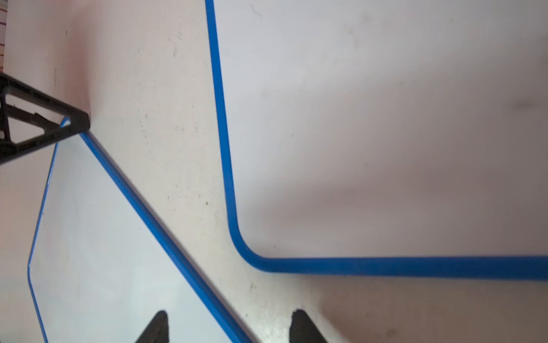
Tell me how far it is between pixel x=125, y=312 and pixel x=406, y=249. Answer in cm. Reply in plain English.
Roughly 19.2 centimeters in a straight line.

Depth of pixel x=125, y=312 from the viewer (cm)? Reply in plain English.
It's 18.0 centimeters away.

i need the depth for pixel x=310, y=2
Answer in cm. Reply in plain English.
The depth is 11.9 centimeters.

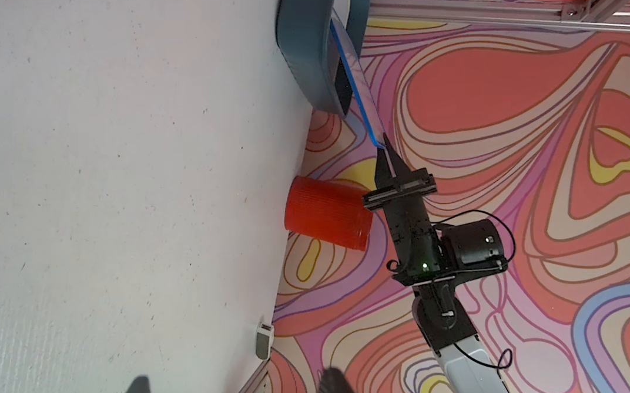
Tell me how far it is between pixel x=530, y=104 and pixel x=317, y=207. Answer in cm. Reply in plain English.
Roughly 43.2 centimeters in a straight line.

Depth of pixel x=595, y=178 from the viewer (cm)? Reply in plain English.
It's 81.7 centimeters away.

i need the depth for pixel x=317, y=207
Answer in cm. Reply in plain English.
The depth is 75.3 centimeters.

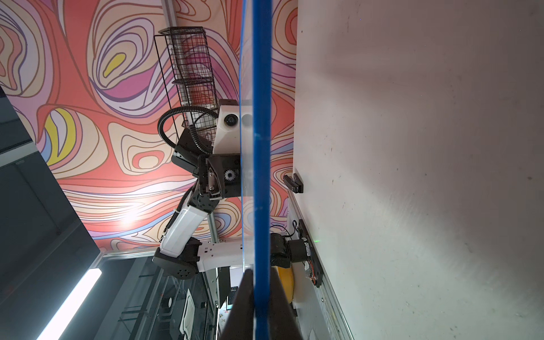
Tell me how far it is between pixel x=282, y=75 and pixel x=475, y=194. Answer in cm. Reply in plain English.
Roughly 61.6 centimeters in a straight line.

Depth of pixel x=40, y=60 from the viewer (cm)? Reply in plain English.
It's 57.8 centimeters away.

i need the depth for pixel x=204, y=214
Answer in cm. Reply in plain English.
The depth is 43.8 centimeters.

